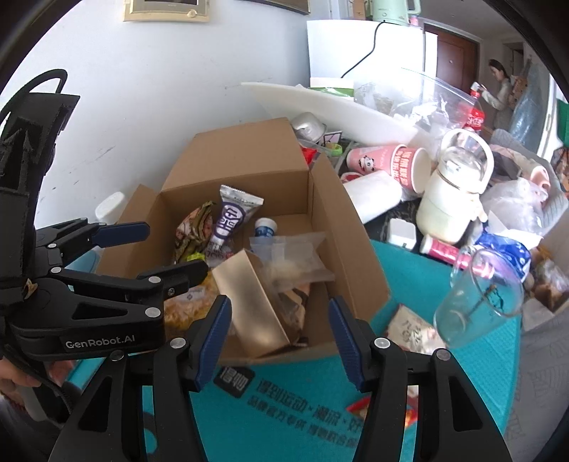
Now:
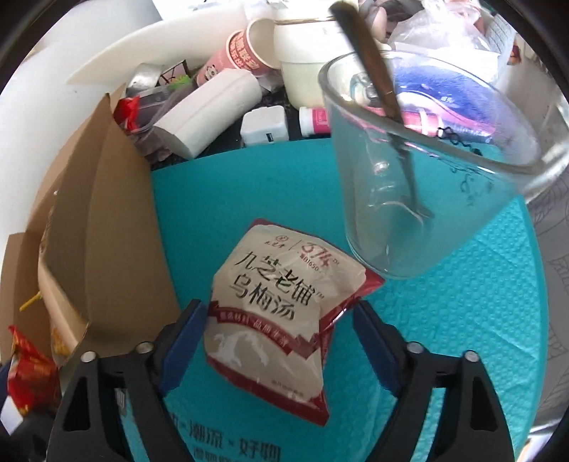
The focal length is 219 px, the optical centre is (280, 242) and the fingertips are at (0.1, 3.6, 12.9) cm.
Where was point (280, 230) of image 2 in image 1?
[412, 312]
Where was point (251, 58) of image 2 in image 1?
[406, 178]
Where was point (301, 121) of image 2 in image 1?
[424, 243]
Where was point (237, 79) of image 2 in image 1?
[393, 188]
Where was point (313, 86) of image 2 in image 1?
[438, 225]
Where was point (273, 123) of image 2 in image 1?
[410, 238]
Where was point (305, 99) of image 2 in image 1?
[430, 229]
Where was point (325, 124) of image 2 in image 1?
[436, 252]
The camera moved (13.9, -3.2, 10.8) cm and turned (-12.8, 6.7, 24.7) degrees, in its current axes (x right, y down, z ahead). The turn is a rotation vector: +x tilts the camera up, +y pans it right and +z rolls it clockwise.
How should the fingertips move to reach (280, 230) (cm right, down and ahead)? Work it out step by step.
Match in image 1: (412, 312)
Lens distortion: too large to triangulate
Depth by eye: about 13.6 cm
Right of the camera = (x - centre x) * depth / focal length = (280 - 280) * 13.6 / 219 = 0.0 cm
Down from the camera = (y - centre y) * depth / focal length = (230 - 242) * 13.6 / 219 = -0.7 cm
Offset = (right, down, depth) - fingertips = (0.0, -0.7, 13.6) - (0.1, 3.6, 12.9) = (-0.1, -4.3, 0.7) cm
Is that point where the fingertips would close? no
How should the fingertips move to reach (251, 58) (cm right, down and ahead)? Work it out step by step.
Match in image 1: (406, 178)
Lens distortion: too large to triangulate
Depth by eye: about 19.2 cm
Right of the camera: about -3.5 cm
Down from the camera: about -22.2 cm
Offset = (right, down, depth) - fingertips = (-3.5, -22.2, 19.2) - (0.1, 3.6, 12.9) = (-3.6, -25.8, 6.3) cm
Is that point where the fingertips would close? no
